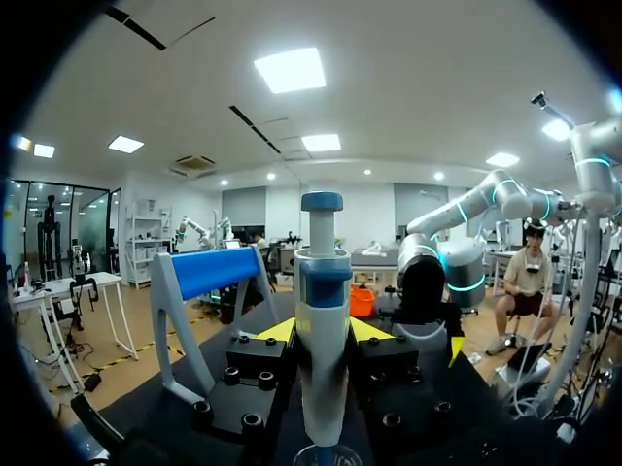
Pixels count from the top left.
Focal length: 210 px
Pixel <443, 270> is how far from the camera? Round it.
around 0.3m
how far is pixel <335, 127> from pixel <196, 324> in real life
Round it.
around 3.3m
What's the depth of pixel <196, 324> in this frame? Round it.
around 2.0m
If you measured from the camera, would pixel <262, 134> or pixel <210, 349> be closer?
pixel <210, 349>
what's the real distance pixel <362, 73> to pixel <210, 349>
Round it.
around 2.3m
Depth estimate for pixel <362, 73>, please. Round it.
around 1.5m
